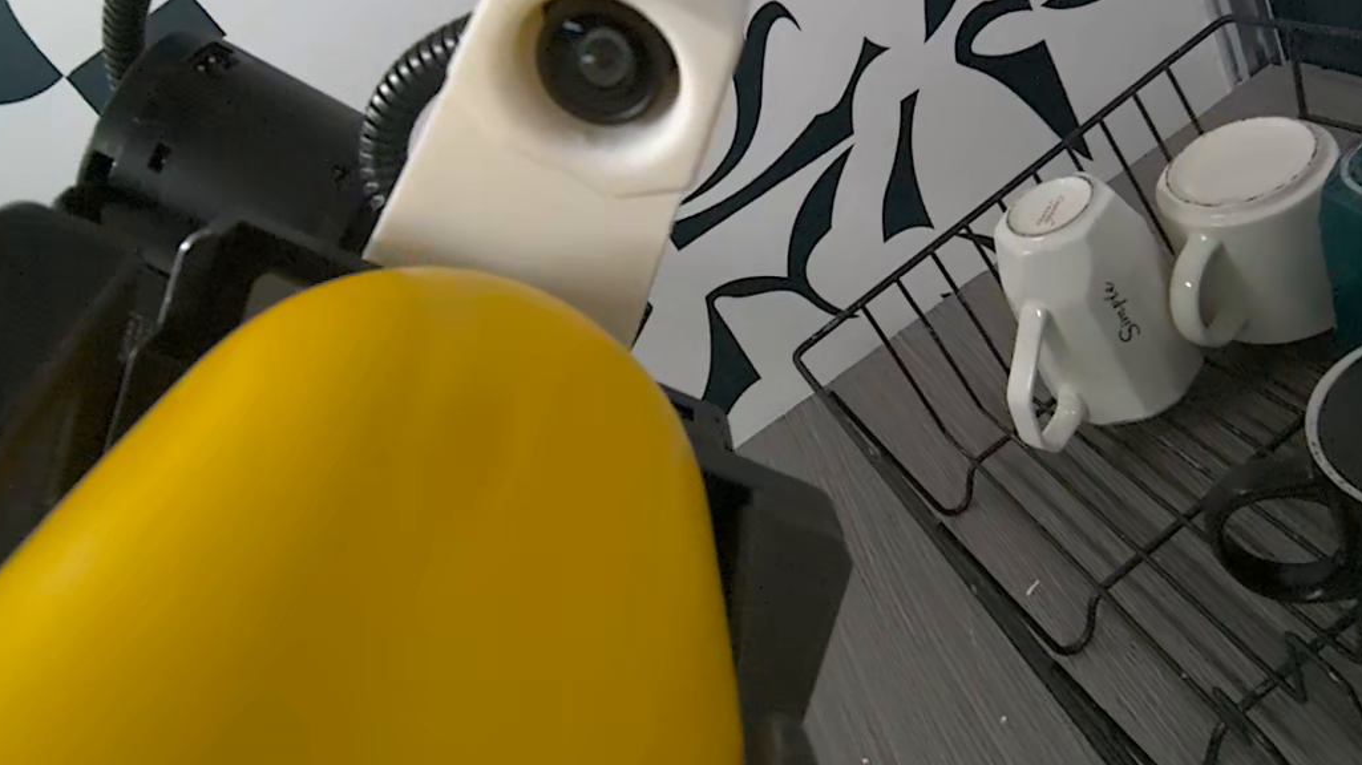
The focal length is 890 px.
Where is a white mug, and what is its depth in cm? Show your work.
Location: (1080, 263)
Edge pixels: (1035, 187), (1118, 421)
Size in pixels = √((1118 − 1035)² + (421 − 187)²) = 248 px
Physical size ≈ 12.1 cm
Depth = focal length × physical size ÷ size in pixels = 890 × 12.1 ÷ 248 = 43.4 cm
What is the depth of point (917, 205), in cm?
70.7
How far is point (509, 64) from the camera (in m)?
0.121
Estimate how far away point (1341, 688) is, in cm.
34.9
